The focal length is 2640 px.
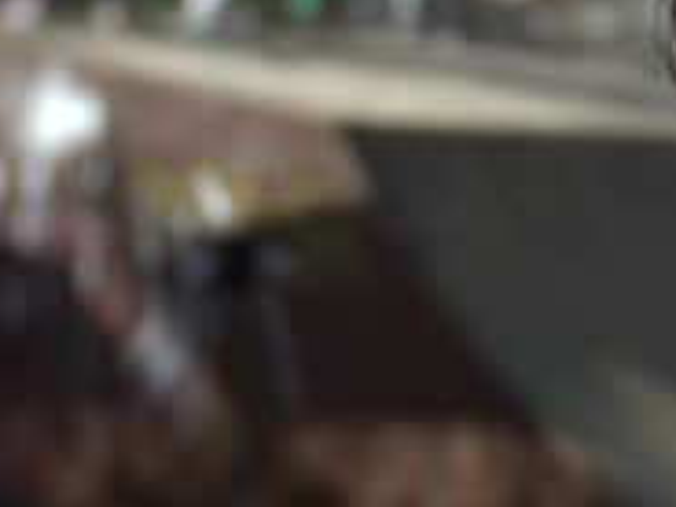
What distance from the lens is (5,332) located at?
6568 mm

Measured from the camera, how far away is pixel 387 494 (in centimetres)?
612

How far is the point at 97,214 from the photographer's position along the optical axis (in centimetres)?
632

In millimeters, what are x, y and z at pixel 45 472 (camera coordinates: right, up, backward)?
(-720, -540, -6577)

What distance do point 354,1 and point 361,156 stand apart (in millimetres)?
3802

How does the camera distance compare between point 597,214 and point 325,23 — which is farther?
point 325,23

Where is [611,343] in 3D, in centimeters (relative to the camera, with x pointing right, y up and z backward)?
(58, -19, -558)

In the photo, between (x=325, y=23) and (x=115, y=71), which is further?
(x=325, y=23)

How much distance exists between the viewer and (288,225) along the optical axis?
6.09 meters

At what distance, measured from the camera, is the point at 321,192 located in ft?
19.6

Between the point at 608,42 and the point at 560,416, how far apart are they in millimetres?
2854

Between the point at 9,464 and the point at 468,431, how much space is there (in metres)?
1.27

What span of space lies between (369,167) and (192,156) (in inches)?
29.5

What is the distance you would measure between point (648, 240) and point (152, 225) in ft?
4.23

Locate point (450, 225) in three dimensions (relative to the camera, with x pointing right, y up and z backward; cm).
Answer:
(24, 6, -562)

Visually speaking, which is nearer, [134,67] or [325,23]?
[134,67]

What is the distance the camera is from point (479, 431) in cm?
602

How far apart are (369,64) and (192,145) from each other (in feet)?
1.77

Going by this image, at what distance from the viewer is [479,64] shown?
660 cm

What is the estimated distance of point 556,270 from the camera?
18.5 feet

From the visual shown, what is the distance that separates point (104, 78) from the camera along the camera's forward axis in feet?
20.8
